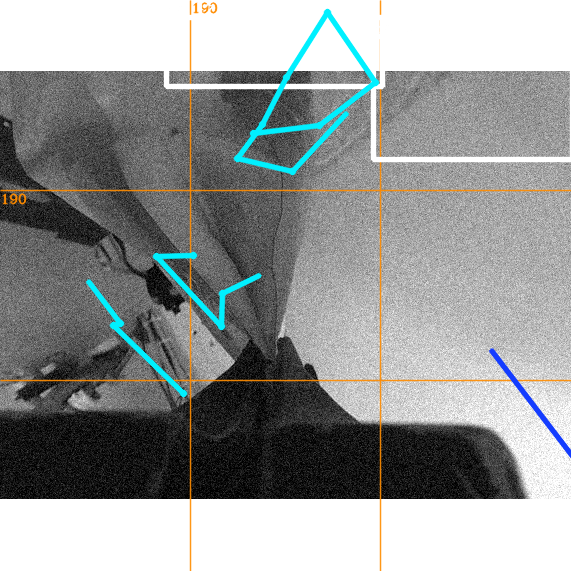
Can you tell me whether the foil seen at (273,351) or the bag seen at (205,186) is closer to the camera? The foil.
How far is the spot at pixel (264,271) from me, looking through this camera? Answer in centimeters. 12.8 centimeters.
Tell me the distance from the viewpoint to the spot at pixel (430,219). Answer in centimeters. 76.6 centimeters.
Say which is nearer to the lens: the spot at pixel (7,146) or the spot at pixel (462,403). The spot at pixel (7,146).
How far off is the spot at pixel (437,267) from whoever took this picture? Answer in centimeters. 75.8 centimeters.
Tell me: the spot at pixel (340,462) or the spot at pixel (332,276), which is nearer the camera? The spot at pixel (340,462).
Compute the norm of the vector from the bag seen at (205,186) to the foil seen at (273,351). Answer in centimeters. 6.4 centimeters.
